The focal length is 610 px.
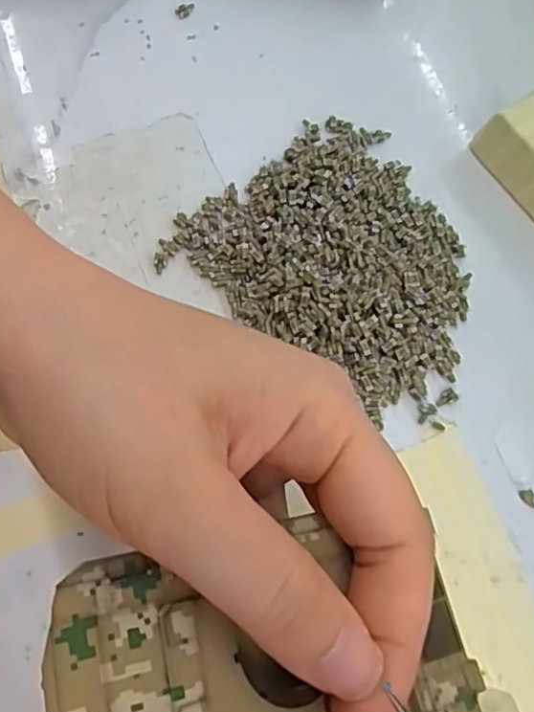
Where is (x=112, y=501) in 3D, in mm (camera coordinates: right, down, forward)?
(-31, 28, 120)

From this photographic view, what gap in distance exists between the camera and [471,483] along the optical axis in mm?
239

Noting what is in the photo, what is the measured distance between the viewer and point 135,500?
118mm

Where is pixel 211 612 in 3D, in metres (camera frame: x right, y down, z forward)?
(-0.014, 0.056, 0.140)

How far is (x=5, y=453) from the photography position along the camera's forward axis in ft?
0.674

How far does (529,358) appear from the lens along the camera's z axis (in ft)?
0.846

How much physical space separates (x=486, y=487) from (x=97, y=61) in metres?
0.237

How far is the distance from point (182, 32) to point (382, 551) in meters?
0.238

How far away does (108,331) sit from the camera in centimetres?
12.9

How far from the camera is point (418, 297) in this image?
0.811ft

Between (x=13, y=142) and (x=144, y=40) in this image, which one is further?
(x=144, y=40)

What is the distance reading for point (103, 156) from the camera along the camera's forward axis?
244 mm

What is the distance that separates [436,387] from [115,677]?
0.514 ft

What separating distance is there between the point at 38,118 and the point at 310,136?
11.8 centimetres

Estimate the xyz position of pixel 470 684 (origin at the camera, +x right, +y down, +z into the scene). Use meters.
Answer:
(0.046, 0.076, 0.161)

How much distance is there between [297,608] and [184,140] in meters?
0.195

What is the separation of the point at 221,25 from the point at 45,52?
83 mm

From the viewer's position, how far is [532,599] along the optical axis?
0.763 feet

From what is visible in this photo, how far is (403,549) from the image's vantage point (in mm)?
146

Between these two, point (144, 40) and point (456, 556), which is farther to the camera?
point (144, 40)
